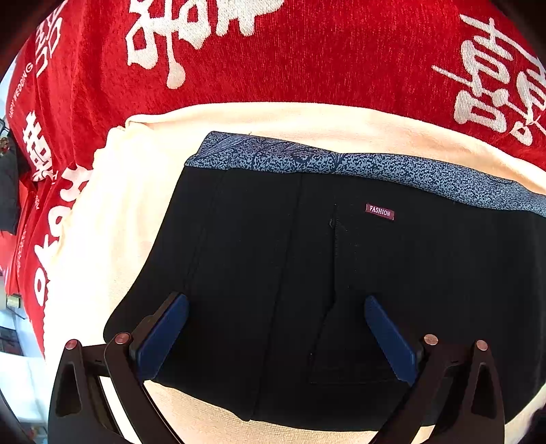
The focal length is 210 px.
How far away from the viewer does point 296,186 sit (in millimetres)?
174

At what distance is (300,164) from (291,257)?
0.267ft

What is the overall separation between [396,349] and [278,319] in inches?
3.28

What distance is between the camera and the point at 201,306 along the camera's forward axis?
0.15 metres

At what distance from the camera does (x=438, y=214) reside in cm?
14.2

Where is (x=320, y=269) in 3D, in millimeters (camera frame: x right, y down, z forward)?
(34, 27, 146)

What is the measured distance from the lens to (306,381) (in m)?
0.12

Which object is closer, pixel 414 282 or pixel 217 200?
pixel 414 282

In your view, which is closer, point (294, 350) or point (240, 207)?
point (294, 350)

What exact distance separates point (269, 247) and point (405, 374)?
0.12 m

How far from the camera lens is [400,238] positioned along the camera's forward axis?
0.466ft

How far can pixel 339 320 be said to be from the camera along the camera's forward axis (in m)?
0.13

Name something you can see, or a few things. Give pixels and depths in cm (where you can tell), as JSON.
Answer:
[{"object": "speckled blue-grey waistband", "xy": [341, 164], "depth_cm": 16.7}, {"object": "red blanket", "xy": [307, 61]}, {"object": "cream cloth", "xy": [113, 222]}]

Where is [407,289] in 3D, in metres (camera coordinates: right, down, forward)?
(0.098, 0.042, 0.128)

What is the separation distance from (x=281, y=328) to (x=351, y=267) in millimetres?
66

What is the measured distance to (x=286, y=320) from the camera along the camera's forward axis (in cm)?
13.8

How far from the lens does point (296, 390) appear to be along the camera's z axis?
0.11m
